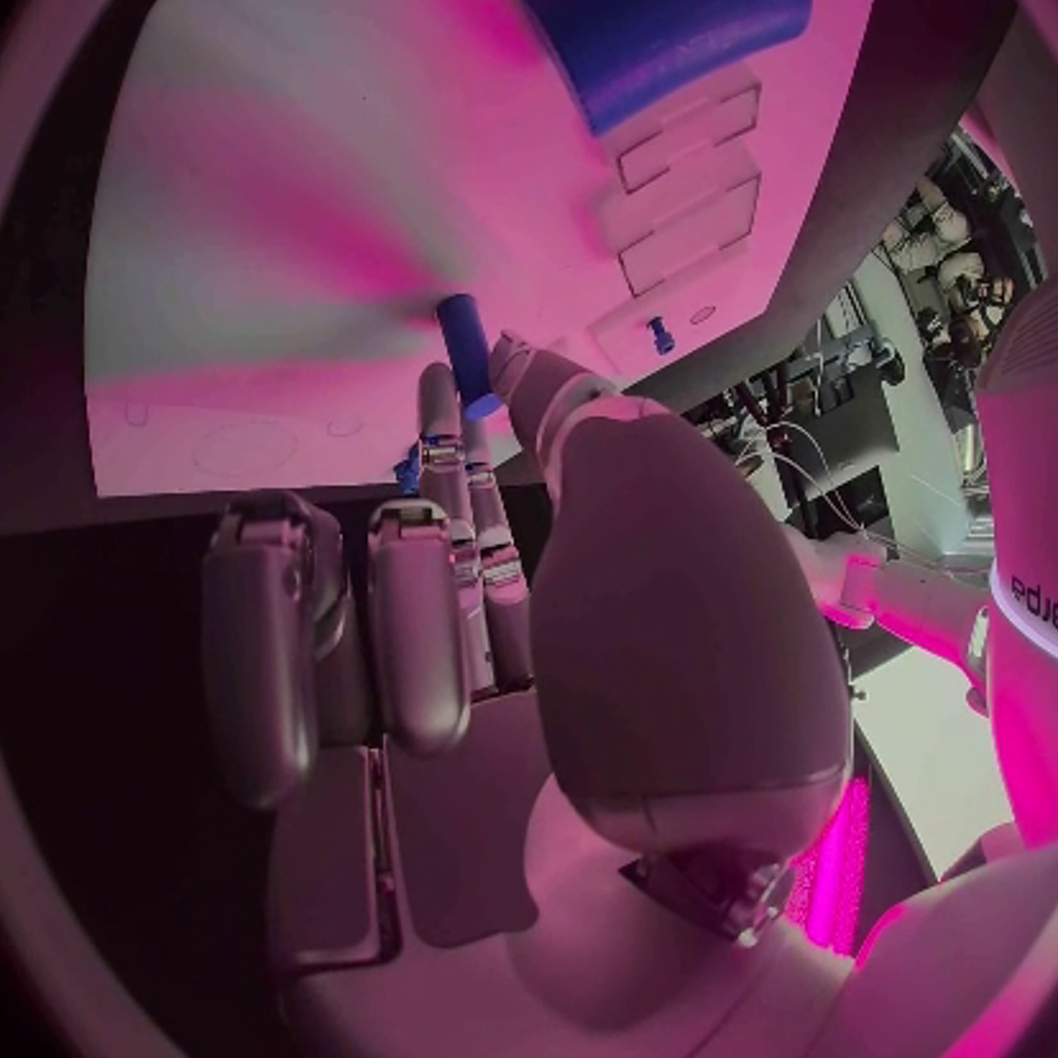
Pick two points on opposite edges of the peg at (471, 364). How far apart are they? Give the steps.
Real size ~ 4.3 cm
Edge pixels: (453, 298), (484, 409)
Size in the image = sqrt((484 - 453)**2 + (409 - 298)**2) = 115 px
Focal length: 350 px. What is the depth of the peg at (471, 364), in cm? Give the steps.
Distance = focal length * real size / size in the image = 350 * 4.3 / 115 = 13.1 cm
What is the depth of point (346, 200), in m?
0.077
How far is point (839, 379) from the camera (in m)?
1.163
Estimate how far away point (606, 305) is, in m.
0.195
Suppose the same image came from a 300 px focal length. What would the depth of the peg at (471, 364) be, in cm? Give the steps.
Distance = focal length * real size / size in the image = 300 * 4.3 / 115 = 11.2 cm
